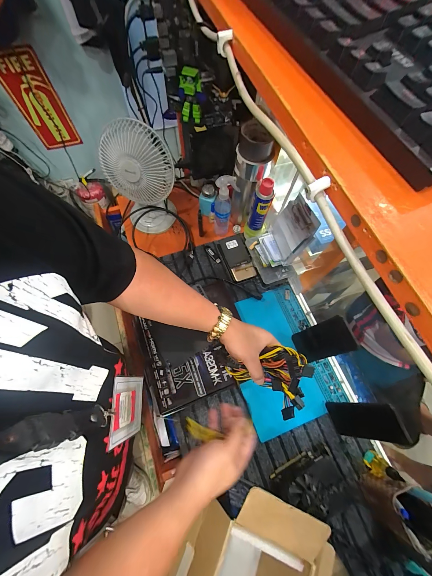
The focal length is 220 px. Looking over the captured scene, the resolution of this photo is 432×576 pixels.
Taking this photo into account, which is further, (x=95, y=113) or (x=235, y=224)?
(x=95, y=113)

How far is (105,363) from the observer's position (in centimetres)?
32.4

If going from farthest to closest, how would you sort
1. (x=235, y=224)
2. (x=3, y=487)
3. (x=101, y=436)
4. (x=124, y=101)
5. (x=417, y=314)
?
(x=124, y=101) → (x=235, y=224) → (x=101, y=436) → (x=3, y=487) → (x=417, y=314)

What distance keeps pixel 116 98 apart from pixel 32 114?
1.202 ft

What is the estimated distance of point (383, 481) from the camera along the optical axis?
481 millimetres

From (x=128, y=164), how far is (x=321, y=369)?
736 millimetres

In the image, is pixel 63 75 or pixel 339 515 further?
pixel 63 75

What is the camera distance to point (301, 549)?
12.74 inches

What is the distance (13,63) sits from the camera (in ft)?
2.648

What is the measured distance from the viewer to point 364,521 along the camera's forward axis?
19.64 inches

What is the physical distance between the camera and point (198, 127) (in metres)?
0.599

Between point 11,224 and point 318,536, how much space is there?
532 mm

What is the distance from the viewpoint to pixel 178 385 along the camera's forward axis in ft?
1.774

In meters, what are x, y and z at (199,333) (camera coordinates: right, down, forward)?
(-0.037, 0.102, 0.500)

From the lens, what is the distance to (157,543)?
0.849 ft

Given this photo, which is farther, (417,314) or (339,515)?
(339,515)

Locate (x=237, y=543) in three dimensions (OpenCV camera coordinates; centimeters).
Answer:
(4.5, 54.0, 47.1)

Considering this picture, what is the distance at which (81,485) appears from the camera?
249 millimetres

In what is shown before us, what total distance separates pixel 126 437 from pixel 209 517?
186 millimetres

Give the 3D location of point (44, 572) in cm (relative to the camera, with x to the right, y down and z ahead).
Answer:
(-15.4, 25.5, 20.0)

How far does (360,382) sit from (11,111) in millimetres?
1791

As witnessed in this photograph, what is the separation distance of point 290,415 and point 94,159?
1.467 m

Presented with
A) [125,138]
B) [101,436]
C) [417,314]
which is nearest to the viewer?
[417,314]
